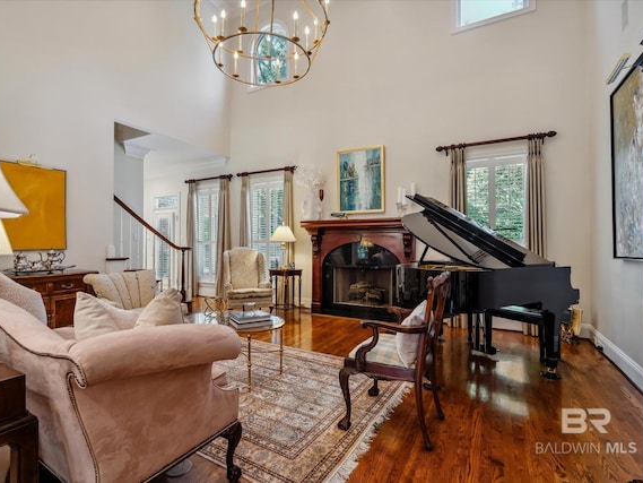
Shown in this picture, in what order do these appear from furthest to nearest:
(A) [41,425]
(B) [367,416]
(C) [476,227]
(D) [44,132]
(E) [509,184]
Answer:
(E) [509,184] > (D) [44,132] > (C) [476,227] > (B) [367,416] > (A) [41,425]

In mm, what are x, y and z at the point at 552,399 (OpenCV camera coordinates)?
(1765, 1215, 2541)

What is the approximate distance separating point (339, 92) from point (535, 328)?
4740 millimetres

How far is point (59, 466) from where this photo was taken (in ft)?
3.86

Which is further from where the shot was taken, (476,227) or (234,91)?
(234,91)

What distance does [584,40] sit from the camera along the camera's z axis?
421 centimetres

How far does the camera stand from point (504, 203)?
4.62m

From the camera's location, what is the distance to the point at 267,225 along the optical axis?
256 inches

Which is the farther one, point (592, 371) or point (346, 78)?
point (346, 78)

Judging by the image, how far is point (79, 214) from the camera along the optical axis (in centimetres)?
412

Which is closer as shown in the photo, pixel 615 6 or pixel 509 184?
pixel 615 6

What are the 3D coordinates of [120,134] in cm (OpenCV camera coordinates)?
(-335, -178, 529)

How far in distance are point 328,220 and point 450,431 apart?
154 inches

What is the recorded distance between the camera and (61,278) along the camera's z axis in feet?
11.5

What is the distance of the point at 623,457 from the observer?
1.86 m

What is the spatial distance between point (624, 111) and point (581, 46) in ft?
5.88

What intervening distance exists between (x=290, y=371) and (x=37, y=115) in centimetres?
414

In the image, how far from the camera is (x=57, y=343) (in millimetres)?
1056

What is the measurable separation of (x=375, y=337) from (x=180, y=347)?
1248mm

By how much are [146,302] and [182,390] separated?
2.92 metres

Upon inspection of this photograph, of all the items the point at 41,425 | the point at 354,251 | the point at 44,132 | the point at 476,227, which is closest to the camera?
the point at 41,425

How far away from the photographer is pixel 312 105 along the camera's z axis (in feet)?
19.7

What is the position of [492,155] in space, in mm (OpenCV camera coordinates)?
(2414, -1221, 4675)
